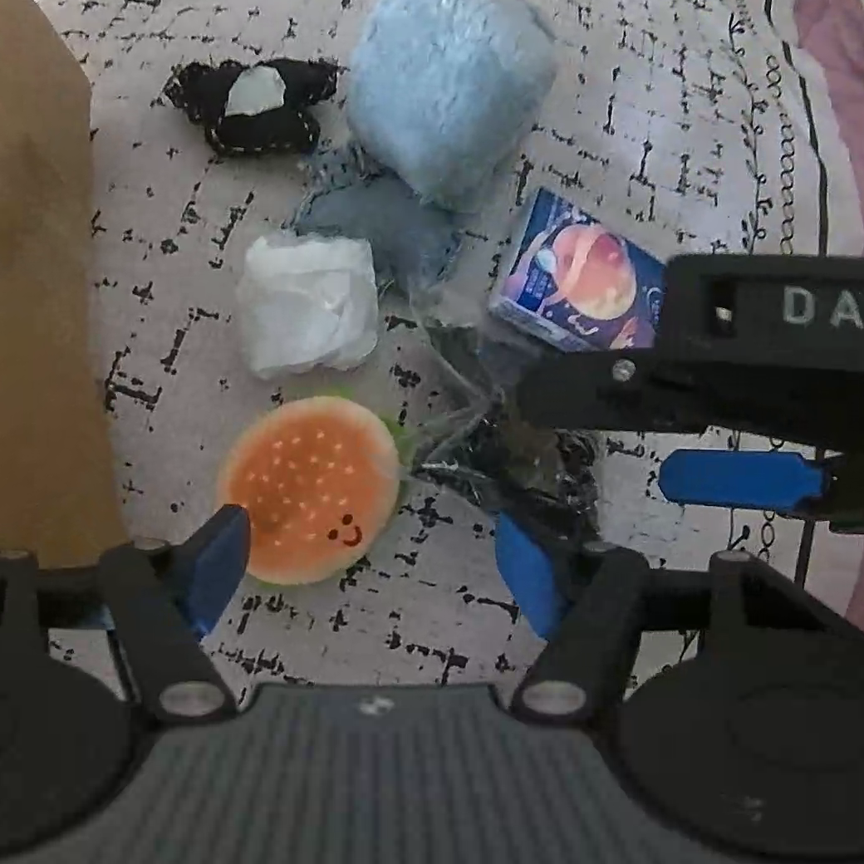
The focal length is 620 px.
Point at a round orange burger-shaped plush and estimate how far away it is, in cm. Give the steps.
Location: (311, 489)
Opposite edges: (280, 406), (346, 570)
Size in the image = √((346 − 280)² + (570 − 406)²) = 177 px
True size ≈ 4.8 cm
Distance = focal length × true size ÷ size in the image = 620 × 4.8 ÷ 177 = 16.8 cm
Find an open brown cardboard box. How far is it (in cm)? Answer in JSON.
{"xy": [7, 282], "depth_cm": 13.7}
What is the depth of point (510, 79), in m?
0.17
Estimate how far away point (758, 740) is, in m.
0.04
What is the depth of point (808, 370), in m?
0.07
